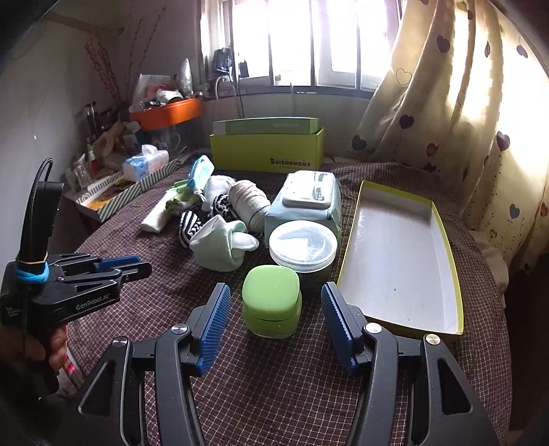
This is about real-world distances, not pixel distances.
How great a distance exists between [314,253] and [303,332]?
0.266 ft

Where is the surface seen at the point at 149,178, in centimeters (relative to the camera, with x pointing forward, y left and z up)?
(50.6, 34.8, 15.2)

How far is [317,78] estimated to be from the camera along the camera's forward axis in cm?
52.7

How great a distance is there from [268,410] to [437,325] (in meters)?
0.20

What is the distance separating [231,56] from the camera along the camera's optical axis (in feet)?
1.81

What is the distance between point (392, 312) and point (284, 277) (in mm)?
133

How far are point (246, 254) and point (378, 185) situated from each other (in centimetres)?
27.3

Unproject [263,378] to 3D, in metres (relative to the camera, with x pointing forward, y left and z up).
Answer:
(0.159, 0.009, -0.132)

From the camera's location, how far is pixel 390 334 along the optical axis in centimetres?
6.8

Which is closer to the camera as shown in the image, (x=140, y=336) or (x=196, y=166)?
(x=140, y=336)

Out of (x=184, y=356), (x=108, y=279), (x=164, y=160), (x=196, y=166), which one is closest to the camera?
(x=184, y=356)

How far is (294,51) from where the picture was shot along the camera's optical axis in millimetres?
486

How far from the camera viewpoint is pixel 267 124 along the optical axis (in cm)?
42.5

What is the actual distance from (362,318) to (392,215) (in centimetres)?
31.3

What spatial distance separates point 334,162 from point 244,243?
16.69 inches

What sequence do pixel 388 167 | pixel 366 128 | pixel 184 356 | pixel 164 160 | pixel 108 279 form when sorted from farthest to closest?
pixel 164 160
pixel 366 128
pixel 388 167
pixel 108 279
pixel 184 356

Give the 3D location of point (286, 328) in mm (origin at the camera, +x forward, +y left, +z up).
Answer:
(172, -11, -83)

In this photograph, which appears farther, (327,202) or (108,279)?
(327,202)

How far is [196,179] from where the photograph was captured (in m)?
0.35

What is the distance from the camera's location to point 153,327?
197 mm

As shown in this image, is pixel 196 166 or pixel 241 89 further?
pixel 241 89

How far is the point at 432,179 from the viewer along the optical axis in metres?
0.42

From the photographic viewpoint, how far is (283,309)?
0.16 m
